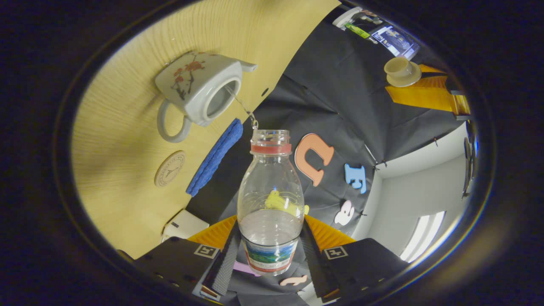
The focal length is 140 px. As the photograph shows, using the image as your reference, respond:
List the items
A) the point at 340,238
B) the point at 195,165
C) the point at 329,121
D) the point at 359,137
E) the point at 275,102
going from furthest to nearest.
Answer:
the point at 359,137 → the point at 329,121 → the point at 275,102 → the point at 195,165 → the point at 340,238

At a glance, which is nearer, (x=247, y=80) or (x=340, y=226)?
(x=247, y=80)

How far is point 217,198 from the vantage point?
642 mm

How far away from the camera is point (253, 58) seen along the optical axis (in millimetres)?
226

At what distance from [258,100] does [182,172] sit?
50.1 centimetres

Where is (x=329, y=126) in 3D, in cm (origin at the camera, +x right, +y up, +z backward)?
(48.1, 28.7, -106.9)

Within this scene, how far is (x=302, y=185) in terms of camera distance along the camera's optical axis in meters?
0.860

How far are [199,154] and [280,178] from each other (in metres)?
0.304

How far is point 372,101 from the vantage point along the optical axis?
2.626 feet

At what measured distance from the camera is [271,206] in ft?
0.324

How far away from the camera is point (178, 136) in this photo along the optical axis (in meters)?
0.083

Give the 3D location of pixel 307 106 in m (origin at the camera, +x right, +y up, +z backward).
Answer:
(0.272, 0.448, -1.006)

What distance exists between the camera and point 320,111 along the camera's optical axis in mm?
1053

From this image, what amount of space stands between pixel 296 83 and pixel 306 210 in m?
1.117

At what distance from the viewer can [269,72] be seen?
0.393 m

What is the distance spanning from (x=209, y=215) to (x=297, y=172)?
602mm

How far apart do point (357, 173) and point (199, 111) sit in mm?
1443

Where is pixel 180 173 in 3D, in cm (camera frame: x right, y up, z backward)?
(-21.7, -4.5, -26.6)

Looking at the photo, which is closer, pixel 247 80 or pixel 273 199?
pixel 273 199

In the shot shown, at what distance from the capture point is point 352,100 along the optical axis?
2.954 ft

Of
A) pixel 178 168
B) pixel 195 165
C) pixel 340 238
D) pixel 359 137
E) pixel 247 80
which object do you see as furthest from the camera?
pixel 359 137

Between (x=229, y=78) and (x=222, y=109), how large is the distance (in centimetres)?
4.2

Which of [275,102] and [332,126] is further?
[332,126]
